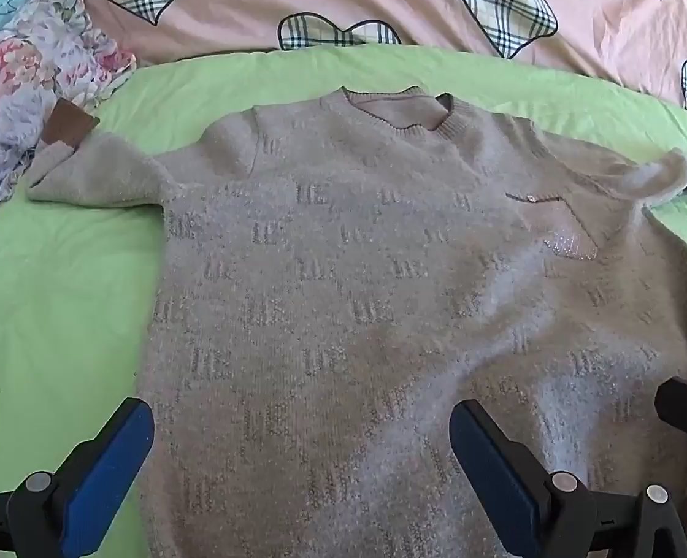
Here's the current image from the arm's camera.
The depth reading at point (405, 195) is 30.1 cm.
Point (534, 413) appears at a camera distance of 17.7 cm.
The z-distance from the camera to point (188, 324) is 21.9 cm.
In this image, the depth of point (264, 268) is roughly 25.5 cm.
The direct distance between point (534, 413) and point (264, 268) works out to 19.3 cm.
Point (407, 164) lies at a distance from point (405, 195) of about 5.9 cm.
